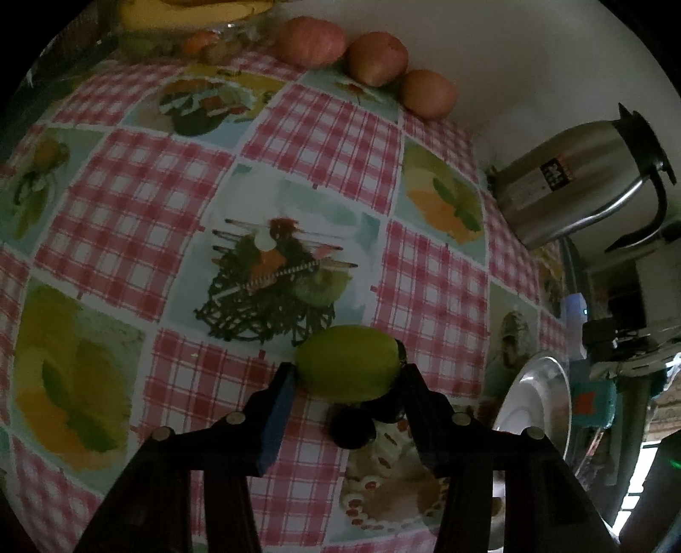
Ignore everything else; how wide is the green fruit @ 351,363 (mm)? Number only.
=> 48
